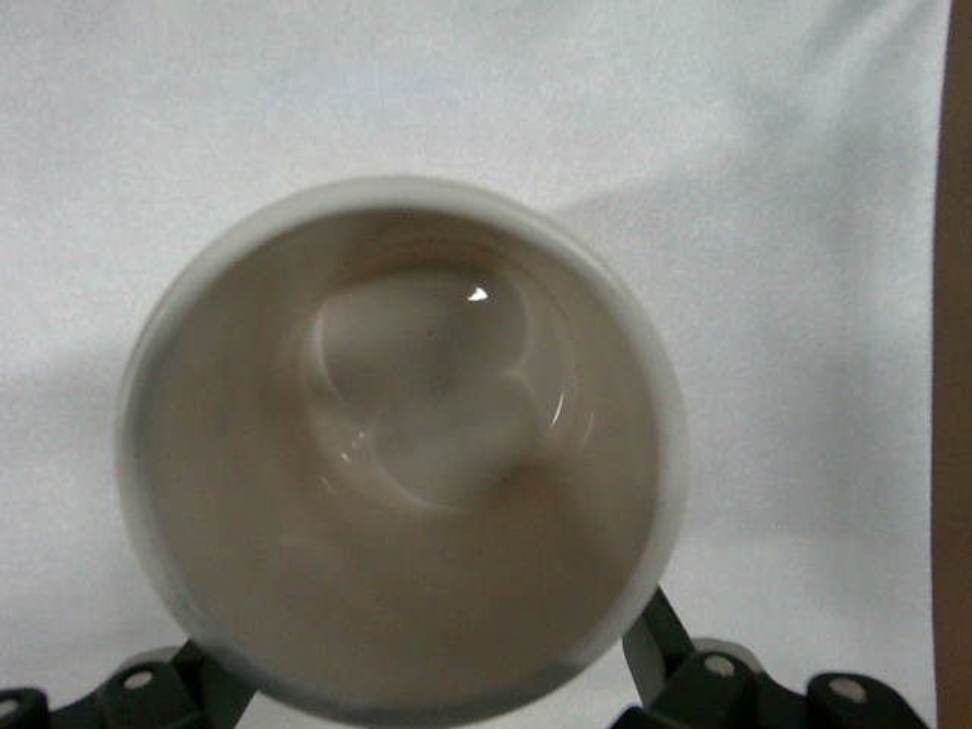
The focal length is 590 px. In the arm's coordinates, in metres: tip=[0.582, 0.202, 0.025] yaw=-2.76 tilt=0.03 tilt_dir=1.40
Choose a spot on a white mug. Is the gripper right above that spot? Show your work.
White mug: pixel (403, 447)
Going straight down, the gripper lands at: (450, 580)
Offset right in the image ≈ -0.015 m
Offset up in the image ≈ 0.033 m
Image right, in the arm's axes = (cos(yaw), sin(yaw)) = (cos(-2.76), sin(-2.76)) = (-0.928, -0.372)
Image up, in the arm's axes = (-sin(yaw), cos(yaw)) = (0.372, -0.928)
Move = offset right × image right + offset up × image up = -0.015 × (-0.928, -0.372) + 0.033 × (0.372, -0.928) = (0.026, -0.025) m
Goal = tip + move = (0.582, 0.202) + (0.026, -0.025) = (0.608, 0.177) m
Length of the move = √(0.026² + (-0.025)²) = 0.036 m
Lined up (within 0.02 m)? 0.036 ≥ 0.02, so no
